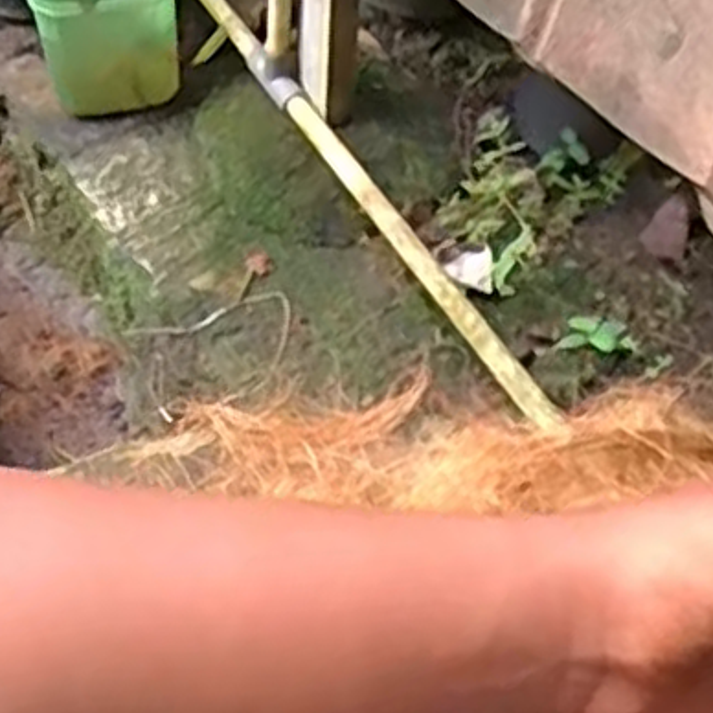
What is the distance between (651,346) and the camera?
39.39 inches

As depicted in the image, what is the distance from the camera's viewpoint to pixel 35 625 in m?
0.26

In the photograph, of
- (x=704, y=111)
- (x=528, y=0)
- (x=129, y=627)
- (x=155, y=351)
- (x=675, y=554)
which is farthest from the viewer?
(x=155, y=351)

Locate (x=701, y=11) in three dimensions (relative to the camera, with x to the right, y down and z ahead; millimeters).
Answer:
(219, -221, 745)

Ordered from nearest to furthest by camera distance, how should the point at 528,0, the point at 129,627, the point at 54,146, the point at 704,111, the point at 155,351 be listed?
the point at 129,627, the point at 704,111, the point at 528,0, the point at 155,351, the point at 54,146

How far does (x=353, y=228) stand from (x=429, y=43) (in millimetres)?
273

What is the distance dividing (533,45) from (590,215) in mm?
269

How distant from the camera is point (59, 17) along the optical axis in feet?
3.59

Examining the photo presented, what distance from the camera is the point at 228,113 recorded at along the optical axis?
1134 millimetres

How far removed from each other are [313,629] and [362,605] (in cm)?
1.4

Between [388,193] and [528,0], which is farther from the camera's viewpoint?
[388,193]

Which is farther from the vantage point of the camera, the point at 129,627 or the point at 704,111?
the point at 704,111

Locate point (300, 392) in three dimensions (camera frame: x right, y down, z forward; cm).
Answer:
(-4.7, 2.9, 94.9)

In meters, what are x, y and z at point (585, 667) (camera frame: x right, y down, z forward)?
(0.059, 0.081, 0.307)

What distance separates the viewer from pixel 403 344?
3.244 ft

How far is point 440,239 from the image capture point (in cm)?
104.9

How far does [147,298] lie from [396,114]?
30.3 cm

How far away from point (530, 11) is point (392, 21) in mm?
393

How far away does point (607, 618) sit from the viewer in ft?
0.99

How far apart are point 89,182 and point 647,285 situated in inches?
21.28

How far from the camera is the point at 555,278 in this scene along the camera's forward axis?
3.427 ft

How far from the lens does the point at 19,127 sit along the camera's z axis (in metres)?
1.21

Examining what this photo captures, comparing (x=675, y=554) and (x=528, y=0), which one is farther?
(x=528, y=0)
